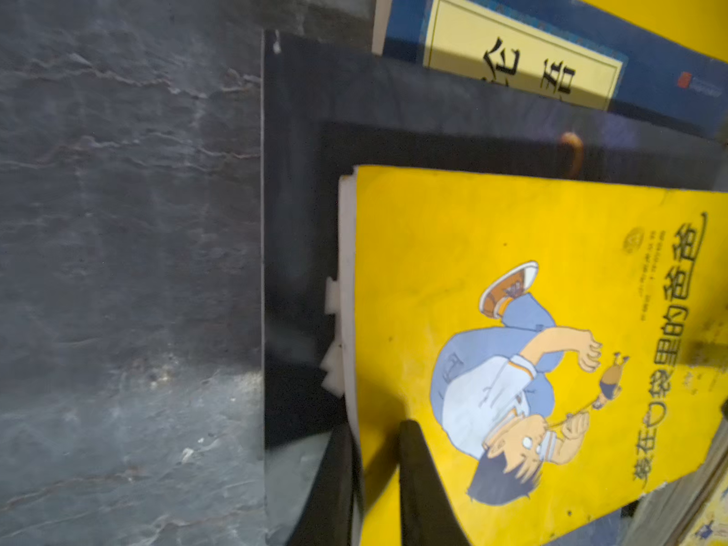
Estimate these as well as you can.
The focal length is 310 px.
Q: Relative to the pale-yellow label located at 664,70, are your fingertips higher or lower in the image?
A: In the image, the fingertips appear lower than the pale-yellow label located at 664,70.
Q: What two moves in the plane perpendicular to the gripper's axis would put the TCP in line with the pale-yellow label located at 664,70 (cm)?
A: It's 12.8 cm to the right and 10.0 cm up.
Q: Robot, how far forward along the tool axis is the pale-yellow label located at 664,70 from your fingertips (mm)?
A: Approx. 92 mm.
